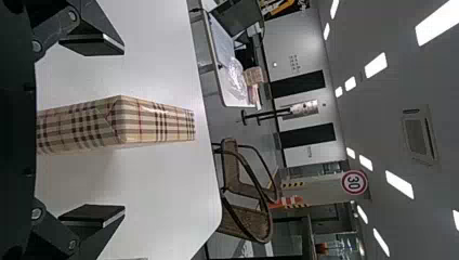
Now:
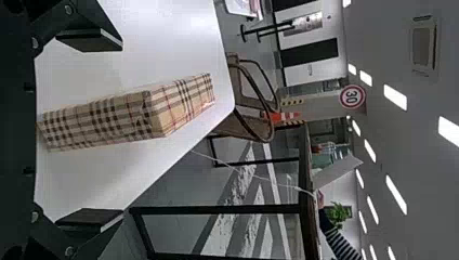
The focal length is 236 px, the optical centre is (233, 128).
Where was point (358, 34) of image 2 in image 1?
[353, 120]
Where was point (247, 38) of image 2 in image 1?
[247, 122]
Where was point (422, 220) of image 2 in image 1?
out of view
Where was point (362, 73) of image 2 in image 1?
[361, 157]
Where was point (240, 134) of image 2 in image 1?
[234, 231]
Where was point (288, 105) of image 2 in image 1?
[289, 188]
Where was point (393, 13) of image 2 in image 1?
[383, 105]
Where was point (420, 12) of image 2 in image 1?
[408, 106]
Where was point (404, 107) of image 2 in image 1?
[410, 195]
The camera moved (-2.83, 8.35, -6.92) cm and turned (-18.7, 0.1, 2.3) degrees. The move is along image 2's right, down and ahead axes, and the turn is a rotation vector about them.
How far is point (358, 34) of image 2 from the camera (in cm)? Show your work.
Same point in image 1: (353, 120)
Lens distortion: small
Without the rotation = (353, 120) rotated by (18.7, -0.1, -2.3) degrees = (359, 34)
Parallax in x = 359 - 358 = 1 px, too small to triangulate
Depth ≈ 712.9 cm
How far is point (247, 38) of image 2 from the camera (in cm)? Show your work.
Same point in image 1: (247, 122)
Lens distortion: small
Without the rotation = (247, 122) rotated by (18.7, -0.1, -2.3) degrees = (246, 41)
Parallax in y = 41 - 38 = 3 px, too small to triangulate
Depth ≈ 511.0 cm
